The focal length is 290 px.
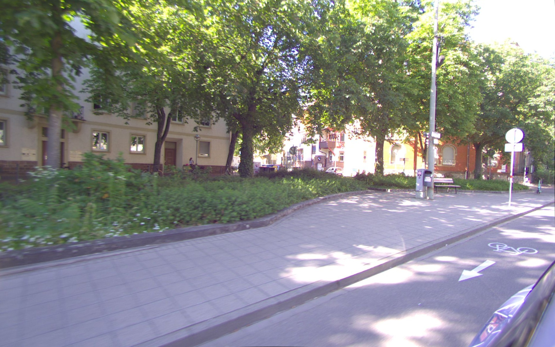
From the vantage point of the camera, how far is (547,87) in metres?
18.5

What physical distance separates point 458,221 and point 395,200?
3.30 meters

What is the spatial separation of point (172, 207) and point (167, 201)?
0.63 ft

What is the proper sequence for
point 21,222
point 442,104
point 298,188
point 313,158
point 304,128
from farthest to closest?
point 313,158 → point 304,128 → point 442,104 → point 298,188 → point 21,222

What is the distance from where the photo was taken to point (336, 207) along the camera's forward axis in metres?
8.76

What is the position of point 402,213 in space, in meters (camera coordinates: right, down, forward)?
(3.82, 1.25, 8.52)

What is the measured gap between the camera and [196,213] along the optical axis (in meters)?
5.64

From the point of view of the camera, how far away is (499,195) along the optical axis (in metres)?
16.2

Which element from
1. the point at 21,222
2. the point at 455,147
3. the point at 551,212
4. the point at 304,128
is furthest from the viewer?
the point at 455,147

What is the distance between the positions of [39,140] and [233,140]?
1450 centimetres

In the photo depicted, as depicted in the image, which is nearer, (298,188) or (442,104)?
(298,188)

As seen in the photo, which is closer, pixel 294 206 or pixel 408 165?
pixel 294 206

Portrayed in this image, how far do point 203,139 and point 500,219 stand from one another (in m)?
25.9

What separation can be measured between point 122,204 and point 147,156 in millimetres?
21946

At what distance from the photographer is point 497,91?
70.5ft

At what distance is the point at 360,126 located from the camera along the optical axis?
17.3m

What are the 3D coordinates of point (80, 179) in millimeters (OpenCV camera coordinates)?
(-3820, 182, 5677)

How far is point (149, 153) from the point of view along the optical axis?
26002 millimetres

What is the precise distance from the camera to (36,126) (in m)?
19.1

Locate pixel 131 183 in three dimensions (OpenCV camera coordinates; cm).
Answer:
(-310, 28, 627)

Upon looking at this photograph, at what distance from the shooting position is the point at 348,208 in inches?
341

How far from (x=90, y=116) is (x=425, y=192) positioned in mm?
23394

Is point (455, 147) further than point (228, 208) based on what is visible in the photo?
Yes
